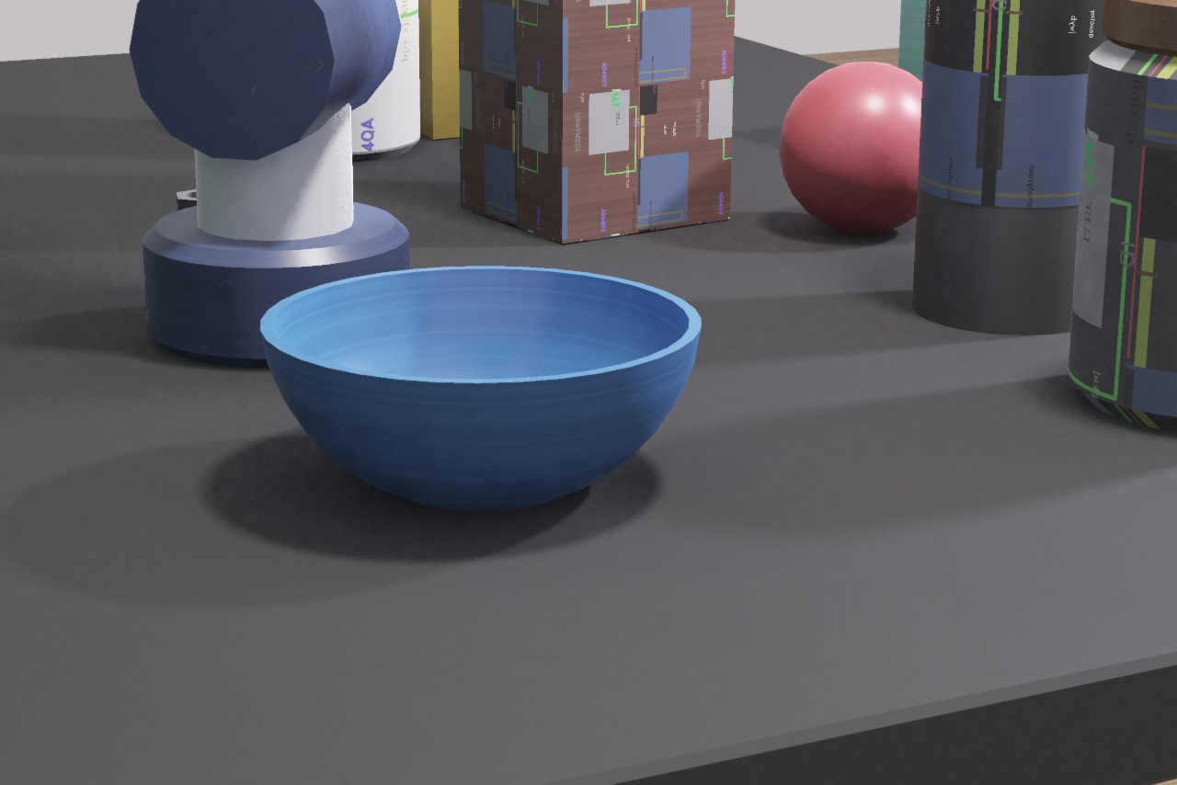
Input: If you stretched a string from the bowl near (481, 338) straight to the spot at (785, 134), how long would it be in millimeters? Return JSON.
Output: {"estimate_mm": 244}
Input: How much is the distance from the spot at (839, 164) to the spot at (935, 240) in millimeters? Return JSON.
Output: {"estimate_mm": 97}
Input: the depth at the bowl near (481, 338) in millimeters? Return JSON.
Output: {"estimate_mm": 638}
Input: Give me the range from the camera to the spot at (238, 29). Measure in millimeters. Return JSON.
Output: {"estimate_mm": 669}
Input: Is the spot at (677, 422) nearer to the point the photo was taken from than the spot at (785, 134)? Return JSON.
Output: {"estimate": true}
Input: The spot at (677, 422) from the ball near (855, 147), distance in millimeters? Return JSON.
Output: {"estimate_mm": 213}
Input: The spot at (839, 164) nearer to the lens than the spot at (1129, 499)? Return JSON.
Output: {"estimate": false}
